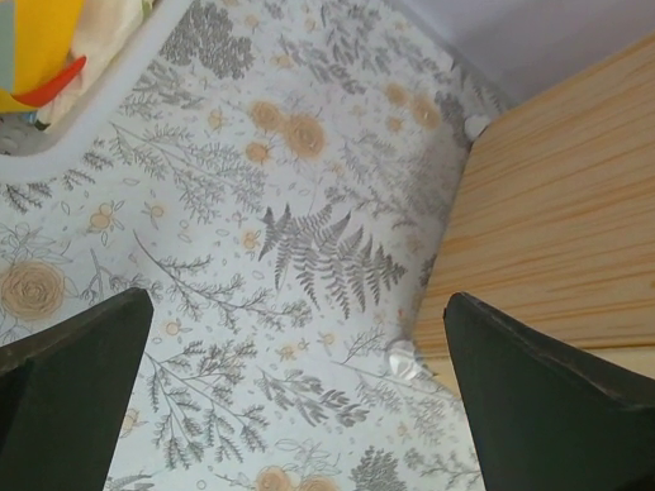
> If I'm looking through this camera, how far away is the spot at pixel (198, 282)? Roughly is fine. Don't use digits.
thirty-seven centimetres
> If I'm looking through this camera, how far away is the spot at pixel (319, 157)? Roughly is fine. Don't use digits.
forty-seven centimetres
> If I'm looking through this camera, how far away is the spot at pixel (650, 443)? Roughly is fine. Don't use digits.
six centimetres
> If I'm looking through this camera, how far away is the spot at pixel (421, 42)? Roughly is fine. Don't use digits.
fifty-nine centimetres
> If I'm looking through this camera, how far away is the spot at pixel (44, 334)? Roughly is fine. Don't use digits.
ten centimetres
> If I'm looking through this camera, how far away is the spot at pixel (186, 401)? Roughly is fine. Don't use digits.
thirty-five centimetres
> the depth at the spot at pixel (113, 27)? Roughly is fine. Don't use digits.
twenty-nine centimetres
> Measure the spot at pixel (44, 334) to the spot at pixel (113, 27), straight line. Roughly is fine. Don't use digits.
twenty-five centimetres
